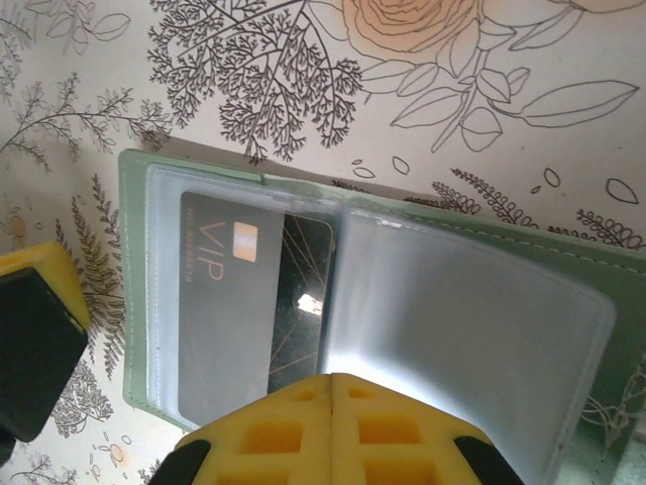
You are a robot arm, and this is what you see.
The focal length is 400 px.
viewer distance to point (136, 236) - 6 inches
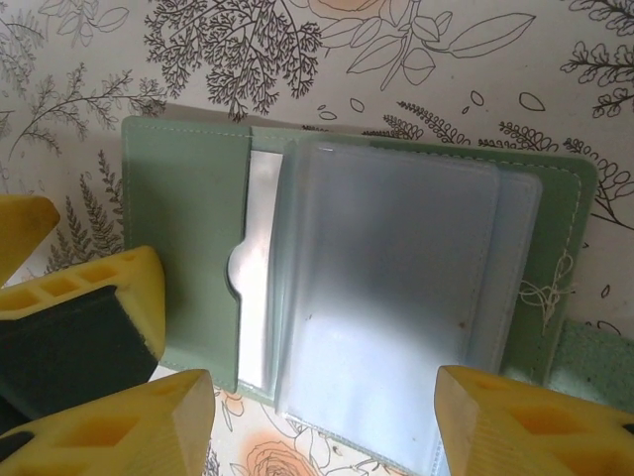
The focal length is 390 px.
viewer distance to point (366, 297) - 5 inches
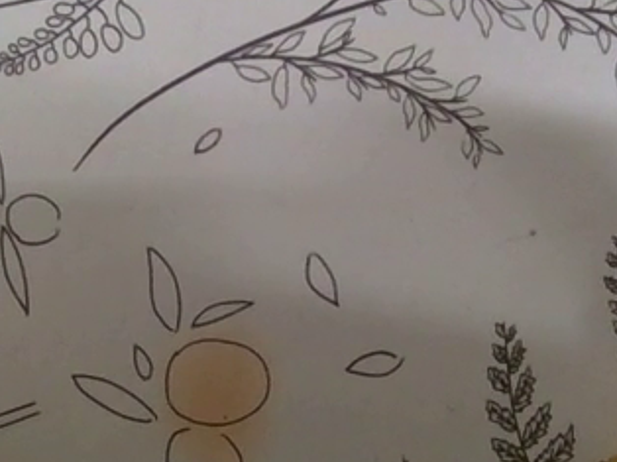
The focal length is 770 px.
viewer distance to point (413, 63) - 4 inches
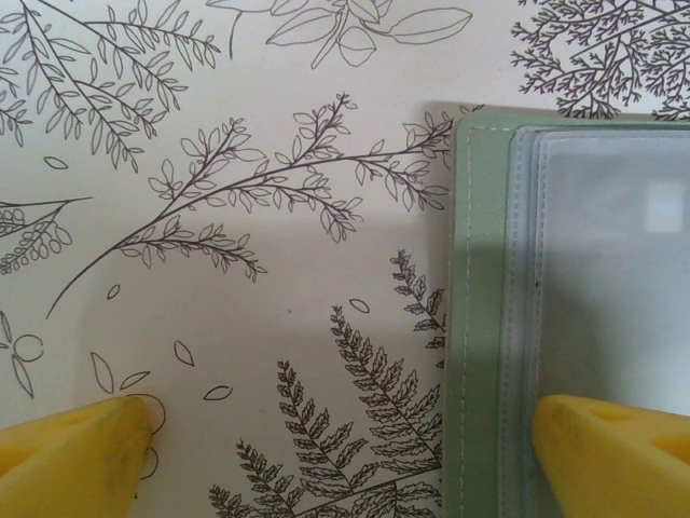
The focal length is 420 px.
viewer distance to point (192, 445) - 4 inches
